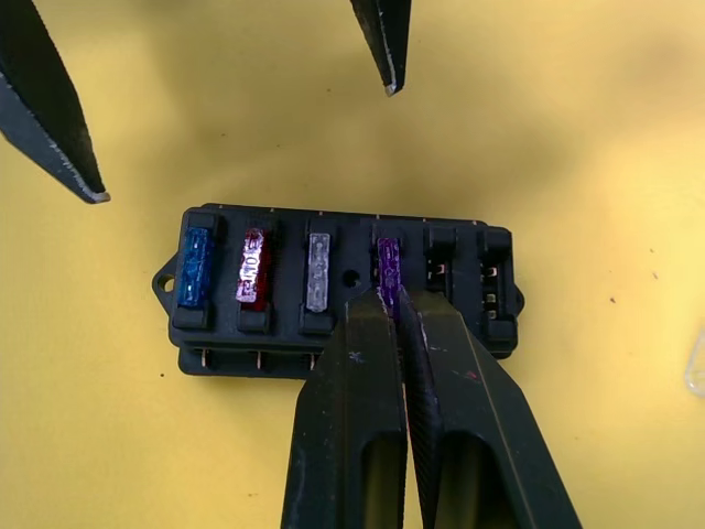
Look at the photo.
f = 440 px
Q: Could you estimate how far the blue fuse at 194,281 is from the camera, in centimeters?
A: 11.0 cm
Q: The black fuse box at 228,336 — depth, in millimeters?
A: 111 mm
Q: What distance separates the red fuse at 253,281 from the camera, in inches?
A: 4.3 in
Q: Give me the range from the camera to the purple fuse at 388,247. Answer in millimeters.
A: 115 mm
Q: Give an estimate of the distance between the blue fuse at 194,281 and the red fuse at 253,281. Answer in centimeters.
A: 1.5 cm
